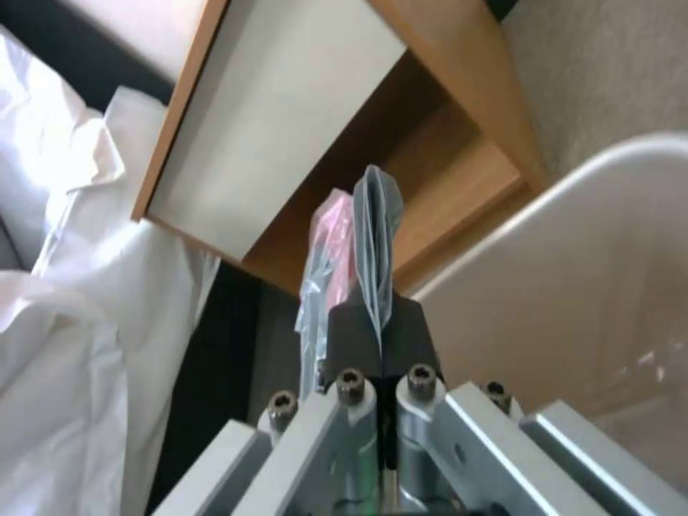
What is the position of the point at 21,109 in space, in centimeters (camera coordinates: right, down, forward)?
(-52.6, -18.1, 56.1)

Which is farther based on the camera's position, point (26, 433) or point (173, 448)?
point (173, 448)

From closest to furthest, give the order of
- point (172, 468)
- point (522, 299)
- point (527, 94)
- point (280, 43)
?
point (522, 299), point (280, 43), point (172, 468), point (527, 94)

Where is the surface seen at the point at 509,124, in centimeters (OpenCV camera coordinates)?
(20.8, -12.7, 43.9)

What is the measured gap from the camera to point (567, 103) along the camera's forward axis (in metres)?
0.496

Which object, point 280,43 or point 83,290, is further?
point 83,290

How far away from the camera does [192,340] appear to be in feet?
1.769

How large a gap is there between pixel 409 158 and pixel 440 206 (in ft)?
0.397

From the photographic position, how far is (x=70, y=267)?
0.486 m

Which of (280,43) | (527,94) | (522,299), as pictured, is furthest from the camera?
(527,94)

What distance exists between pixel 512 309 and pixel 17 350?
1.509 feet

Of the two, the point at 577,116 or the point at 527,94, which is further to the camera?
the point at 527,94

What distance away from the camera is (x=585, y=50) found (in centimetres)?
49.5

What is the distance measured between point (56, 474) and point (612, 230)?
1.686 feet

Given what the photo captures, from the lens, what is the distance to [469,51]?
0.432m

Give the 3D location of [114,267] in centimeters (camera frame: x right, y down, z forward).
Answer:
(-33.9, 1.0, 50.8)

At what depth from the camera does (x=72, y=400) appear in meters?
0.385

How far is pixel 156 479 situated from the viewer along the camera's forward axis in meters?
0.436

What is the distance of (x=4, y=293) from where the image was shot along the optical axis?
0.352m

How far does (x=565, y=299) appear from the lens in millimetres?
232

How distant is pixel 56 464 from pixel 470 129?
1.986ft

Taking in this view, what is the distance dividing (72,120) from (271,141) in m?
0.415

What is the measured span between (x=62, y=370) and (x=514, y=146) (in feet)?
1.812
